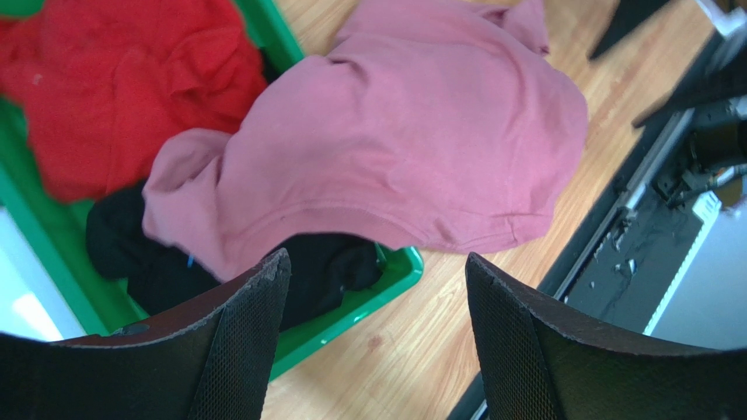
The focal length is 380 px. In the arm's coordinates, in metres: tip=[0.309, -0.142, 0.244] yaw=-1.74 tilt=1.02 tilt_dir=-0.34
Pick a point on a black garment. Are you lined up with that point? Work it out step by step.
Black garment: at (333, 257)
Going straight down, the gripper lands at: (320, 261)
Gap right in the image ≈ 0.012 m
Gap up in the image ≈ 0.003 m
Image right, in the arm's axes = (cos(yaw), sin(yaw)) = (cos(-1.74), sin(-1.74)) = (-0.168, -0.986)
Image up, in the arm's axes = (-sin(yaw), cos(yaw)) = (0.986, -0.168)
Move = gap right * image right + gap up * image up = 0.012 * (-0.168, -0.986) + 0.003 * (0.986, -0.168) = (0.001, -0.012) m
Goal = tip + move = (0.309, -0.142) + (0.001, -0.012) = (0.310, -0.154) m
Distance to move = sqrt(0.001^2 + (-0.012)^2) = 0.012 m
Lined up (within 0.02 m)? 0.012 < 0.02, so yes
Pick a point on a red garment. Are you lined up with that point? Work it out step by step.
Red garment: at (128, 70)
Going straight down, the gripper lands at: (320, 261)
Gap right in the image ≈ -0.156 m
Gap up in the image ≈ 0.146 m
Image right, in the arm's axes = (cos(yaw), sin(yaw)) = (cos(-1.74), sin(-1.74)) = (-0.168, -0.986)
Image up, in the arm's axes = (-sin(yaw), cos(yaw)) = (0.986, -0.168)
Move = gap right * image right + gap up * image up = -0.156 * (-0.168, -0.986) + 0.146 * (0.986, -0.168) = (0.170, 0.129) m
Goal = tip + move = (0.309, -0.142) + (0.170, 0.129) = (0.479, -0.013) m
Distance to move = sqrt(0.170^2 + 0.129^2) = 0.213 m
Lined up (within 0.02 m)? 0.213 >= 0.02, so no
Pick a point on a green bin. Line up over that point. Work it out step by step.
Green bin: at (50, 222)
Going straight down, the gripper lands at: (320, 261)
Gap right in the image ≈ -0.202 m
Gap up in the image ≈ 0.026 m
Image right, in the arm's axes = (cos(yaw), sin(yaw)) = (cos(-1.74), sin(-1.74)) = (-0.168, -0.986)
Image up, in the arm's axes = (-sin(yaw), cos(yaw)) = (0.986, -0.168)
Move = gap right * image right + gap up * image up = -0.202 * (-0.168, -0.986) + 0.026 * (0.986, -0.168) = (0.060, 0.195) m
Goal = tip + move = (0.309, -0.142) + (0.060, 0.195) = (0.369, 0.053) m
Distance to move = sqrt(0.060^2 + 0.195^2) = 0.204 m
Lined up before moving (within 0.02 m)? 0.204 >= 0.02, so no
